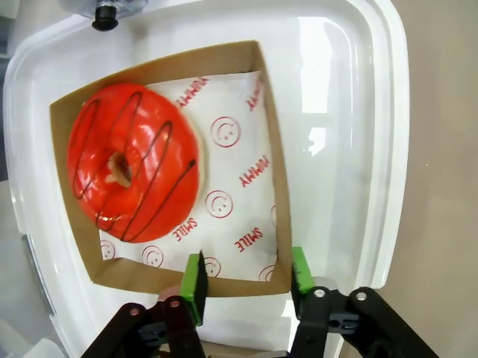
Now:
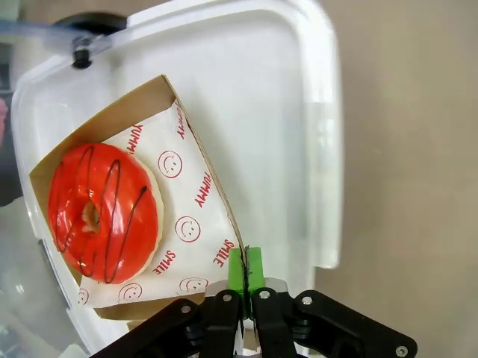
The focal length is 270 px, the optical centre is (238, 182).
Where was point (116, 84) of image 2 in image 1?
[137, 58]
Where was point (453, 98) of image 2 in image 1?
out of view
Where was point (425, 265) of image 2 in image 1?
[455, 283]
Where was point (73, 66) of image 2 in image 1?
[94, 25]
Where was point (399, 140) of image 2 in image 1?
[451, 155]
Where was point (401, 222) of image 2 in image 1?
[441, 240]
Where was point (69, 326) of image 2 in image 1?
[51, 332]
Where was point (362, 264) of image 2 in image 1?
[398, 282]
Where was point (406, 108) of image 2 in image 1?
[459, 123]
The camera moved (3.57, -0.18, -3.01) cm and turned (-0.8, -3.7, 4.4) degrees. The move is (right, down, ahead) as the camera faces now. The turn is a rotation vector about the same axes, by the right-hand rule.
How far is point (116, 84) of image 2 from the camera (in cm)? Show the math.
Match in image 1: (137, 58)
Lens distortion: too large to triangulate
Estimated depth ≈ 18.8 cm
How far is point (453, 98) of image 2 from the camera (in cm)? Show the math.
Match in image 1: out of view, so can't triangulate
Estimated depth ≈ 13.5 cm
